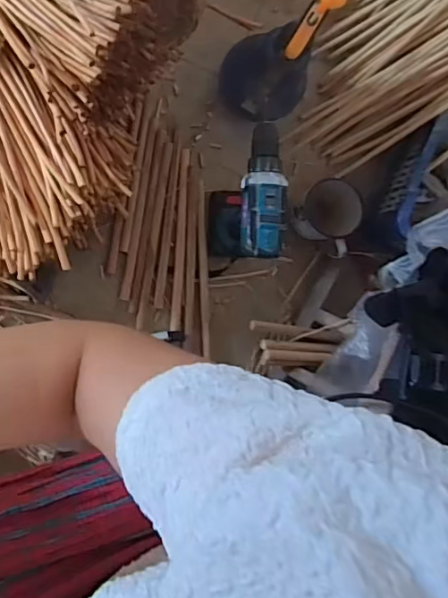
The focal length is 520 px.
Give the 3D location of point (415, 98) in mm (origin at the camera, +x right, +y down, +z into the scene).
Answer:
(294, -327, 843)

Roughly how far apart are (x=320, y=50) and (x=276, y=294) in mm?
440

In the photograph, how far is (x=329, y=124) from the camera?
2.907ft

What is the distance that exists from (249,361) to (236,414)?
0.65 m

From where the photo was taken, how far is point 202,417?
0.833 feet

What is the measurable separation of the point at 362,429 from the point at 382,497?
0.174 feet

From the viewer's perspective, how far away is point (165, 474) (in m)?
0.26

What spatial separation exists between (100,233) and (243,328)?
283 mm

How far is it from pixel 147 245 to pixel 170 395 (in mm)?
580

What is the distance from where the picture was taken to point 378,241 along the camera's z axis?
0.93m

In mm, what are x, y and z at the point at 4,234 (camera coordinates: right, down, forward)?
(-287, -87, 627)

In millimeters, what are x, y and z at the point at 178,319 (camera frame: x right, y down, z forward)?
(-82, 22, 858)

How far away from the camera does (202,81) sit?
2.767 ft

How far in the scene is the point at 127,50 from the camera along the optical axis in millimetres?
540

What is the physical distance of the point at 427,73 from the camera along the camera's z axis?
2.683 feet

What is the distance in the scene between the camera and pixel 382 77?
0.84 m

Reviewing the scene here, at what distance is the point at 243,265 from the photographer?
89.0 centimetres

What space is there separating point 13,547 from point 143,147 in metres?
0.60
